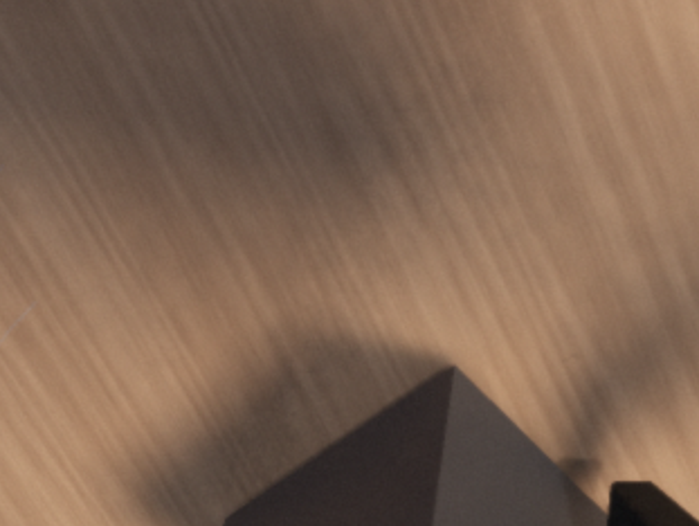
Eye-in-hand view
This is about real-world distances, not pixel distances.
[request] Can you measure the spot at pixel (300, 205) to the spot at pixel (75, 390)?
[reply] Around 1.8in, point to point.
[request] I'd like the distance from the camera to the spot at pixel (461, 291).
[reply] I'd say 4.8in.
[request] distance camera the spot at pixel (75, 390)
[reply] Roughly 5.5in.
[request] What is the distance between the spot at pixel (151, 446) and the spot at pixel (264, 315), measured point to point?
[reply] That's roughly 1.2in.
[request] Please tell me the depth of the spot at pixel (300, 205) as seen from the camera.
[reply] Around 4.7in.
